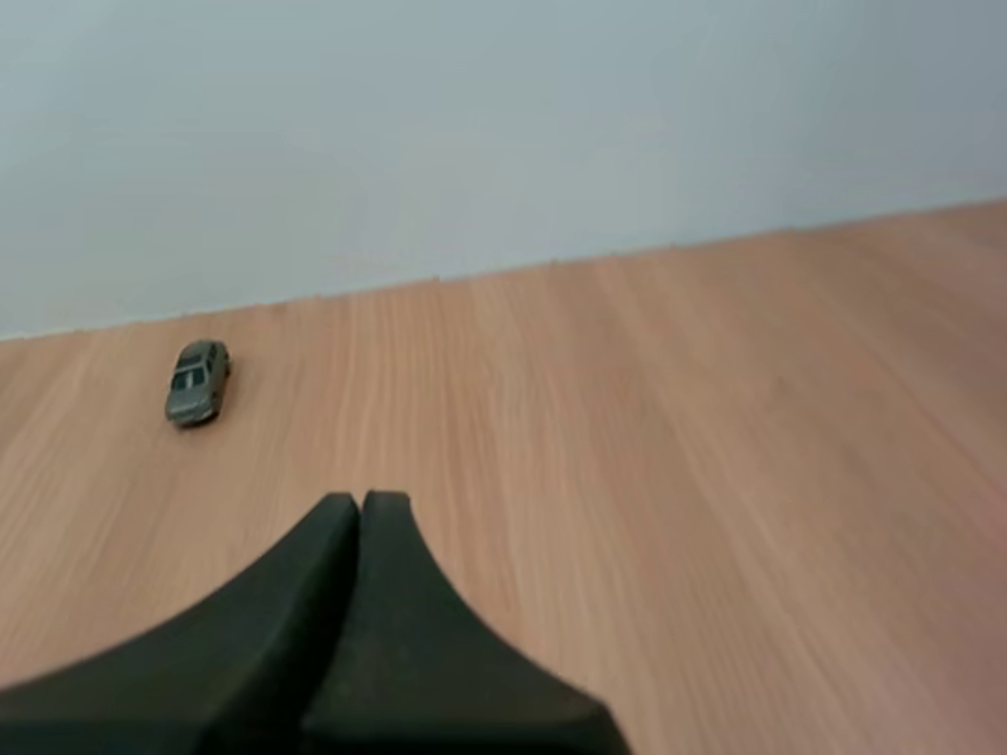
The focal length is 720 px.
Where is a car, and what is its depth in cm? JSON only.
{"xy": [203, 370], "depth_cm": 40.1}
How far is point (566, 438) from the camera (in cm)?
34.1
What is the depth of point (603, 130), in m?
0.450
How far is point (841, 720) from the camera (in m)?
0.215
